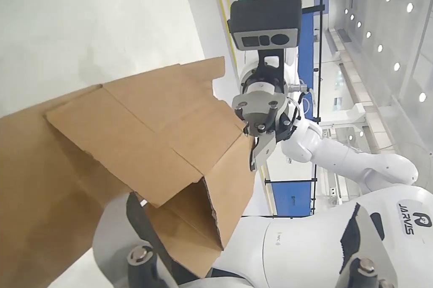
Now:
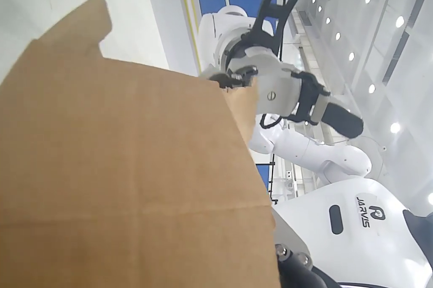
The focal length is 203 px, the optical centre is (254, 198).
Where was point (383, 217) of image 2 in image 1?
[429, 223]
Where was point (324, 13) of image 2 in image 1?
[364, 28]
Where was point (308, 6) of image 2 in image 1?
[347, 24]
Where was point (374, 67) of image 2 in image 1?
[423, 75]
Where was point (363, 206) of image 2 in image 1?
[406, 213]
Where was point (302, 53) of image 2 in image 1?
[343, 69]
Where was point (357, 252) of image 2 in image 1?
[400, 260]
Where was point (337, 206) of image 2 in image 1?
[377, 214]
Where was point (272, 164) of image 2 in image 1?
[314, 180]
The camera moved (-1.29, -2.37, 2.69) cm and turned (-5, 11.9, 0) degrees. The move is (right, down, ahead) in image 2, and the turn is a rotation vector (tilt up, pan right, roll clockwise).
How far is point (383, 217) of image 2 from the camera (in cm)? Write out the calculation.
In image 1: (429, 223)
Lens distortion: too large to triangulate
Depth by eye: about 39.1 cm
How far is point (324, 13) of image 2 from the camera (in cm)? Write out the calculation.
In image 1: (364, 28)
Lens distortion: too large to triangulate
Depth by eye: about 594.6 cm
